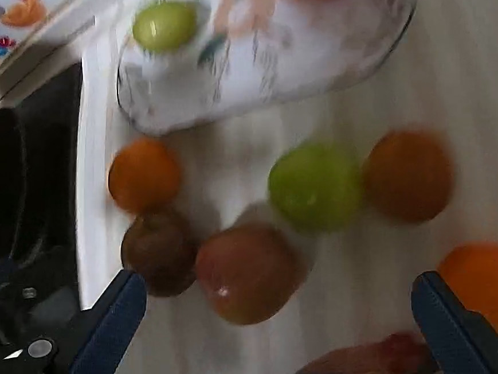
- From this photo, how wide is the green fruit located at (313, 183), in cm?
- The real-world width of the green fruit located at (313, 183) is close to 5.7 centimetres.
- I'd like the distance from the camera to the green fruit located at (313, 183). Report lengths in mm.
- From the viewpoint of this photo, the green fruit located at (313, 183) is 204 millimetres away.
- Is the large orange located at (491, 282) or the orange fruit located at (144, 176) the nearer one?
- Of the orange fruit located at (144, 176) and the large orange located at (491, 282), the one nearer the lens is the large orange.
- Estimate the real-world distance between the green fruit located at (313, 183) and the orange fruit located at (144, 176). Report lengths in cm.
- From the green fruit located at (313, 183) to the orange fruit located at (144, 176) it is 14.0 centimetres.
